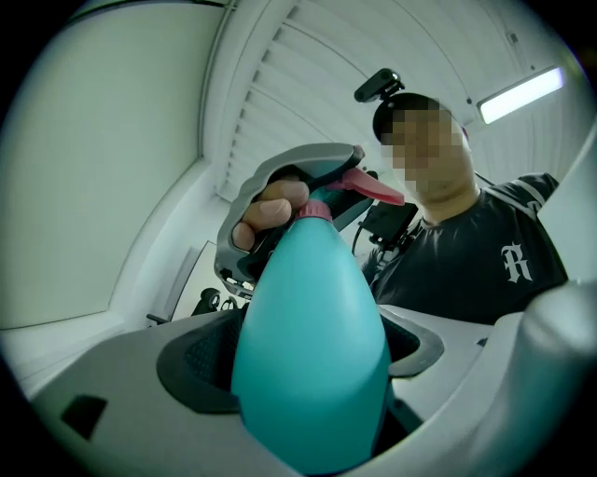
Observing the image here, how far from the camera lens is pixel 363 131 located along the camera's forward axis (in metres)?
1.24

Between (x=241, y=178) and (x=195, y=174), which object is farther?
(x=241, y=178)

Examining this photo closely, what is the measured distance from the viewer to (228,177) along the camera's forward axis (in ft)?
7.88

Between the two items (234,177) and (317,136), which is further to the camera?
(234,177)

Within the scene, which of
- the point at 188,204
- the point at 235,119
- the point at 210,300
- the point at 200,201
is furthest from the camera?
the point at 200,201

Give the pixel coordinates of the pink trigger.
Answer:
(375,189)

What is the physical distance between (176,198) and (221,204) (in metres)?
1.26

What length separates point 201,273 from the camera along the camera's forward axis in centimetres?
182.2

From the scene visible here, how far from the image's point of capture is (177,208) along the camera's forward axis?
1.41 metres

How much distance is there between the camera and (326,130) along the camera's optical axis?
1.35 metres

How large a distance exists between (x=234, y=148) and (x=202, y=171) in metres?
0.59

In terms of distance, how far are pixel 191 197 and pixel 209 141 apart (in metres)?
0.82

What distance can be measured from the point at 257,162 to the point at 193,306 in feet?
7.66

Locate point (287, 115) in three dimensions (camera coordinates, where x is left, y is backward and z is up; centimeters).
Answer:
(16.9, -127.7, 137.3)

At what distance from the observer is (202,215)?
2.36 m

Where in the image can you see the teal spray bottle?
[312,355]

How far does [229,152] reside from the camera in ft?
5.99

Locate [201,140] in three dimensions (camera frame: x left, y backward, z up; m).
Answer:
(1.283, -1.332, 1.243)

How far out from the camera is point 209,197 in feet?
7.66
